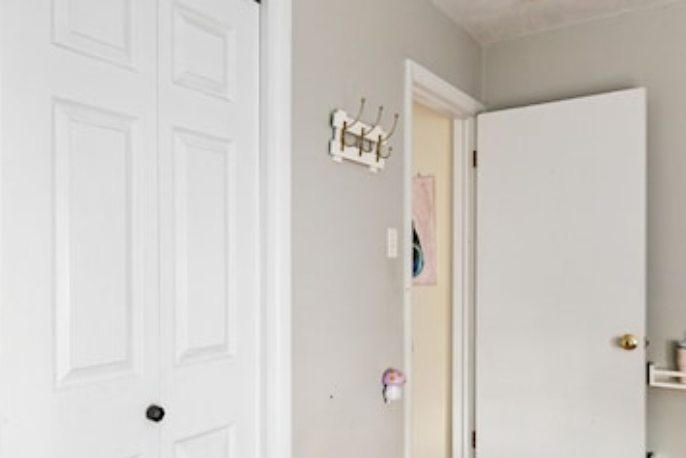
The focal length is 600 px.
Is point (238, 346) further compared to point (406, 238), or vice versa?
point (406, 238)

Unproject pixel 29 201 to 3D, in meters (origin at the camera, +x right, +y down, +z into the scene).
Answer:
(-0.61, -0.05, 1.13)

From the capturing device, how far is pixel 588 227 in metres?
2.79

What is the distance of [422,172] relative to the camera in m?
3.51

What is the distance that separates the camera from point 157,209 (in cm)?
139

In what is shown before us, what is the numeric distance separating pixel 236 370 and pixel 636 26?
2.46 meters

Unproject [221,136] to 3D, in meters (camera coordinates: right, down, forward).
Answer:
(-0.33, -0.24, 1.59)

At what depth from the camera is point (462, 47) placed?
305cm

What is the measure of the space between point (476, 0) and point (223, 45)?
1522mm

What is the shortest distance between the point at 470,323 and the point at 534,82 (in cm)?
127

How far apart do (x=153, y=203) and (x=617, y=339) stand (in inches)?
86.5

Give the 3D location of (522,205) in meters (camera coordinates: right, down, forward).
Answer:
(0.87, -0.11, 2.97)

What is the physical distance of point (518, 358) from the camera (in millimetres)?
2931

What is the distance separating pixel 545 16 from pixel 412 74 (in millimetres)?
862

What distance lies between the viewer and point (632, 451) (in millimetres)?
2641

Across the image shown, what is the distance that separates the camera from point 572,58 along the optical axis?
119 inches

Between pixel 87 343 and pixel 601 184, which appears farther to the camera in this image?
pixel 601 184

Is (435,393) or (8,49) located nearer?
(8,49)

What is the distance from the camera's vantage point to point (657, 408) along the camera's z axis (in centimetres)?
274

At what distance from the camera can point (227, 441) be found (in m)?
1.58

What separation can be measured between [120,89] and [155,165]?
0.18 metres

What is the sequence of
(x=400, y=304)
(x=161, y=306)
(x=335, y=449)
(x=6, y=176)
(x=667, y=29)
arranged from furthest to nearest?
(x=667, y=29)
(x=400, y=304)
(x=335, y=449)
(x=161, y=306)
(x=6, y=176)

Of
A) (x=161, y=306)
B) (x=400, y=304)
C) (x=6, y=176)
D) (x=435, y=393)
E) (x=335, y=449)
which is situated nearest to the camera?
(x=6, y=176)
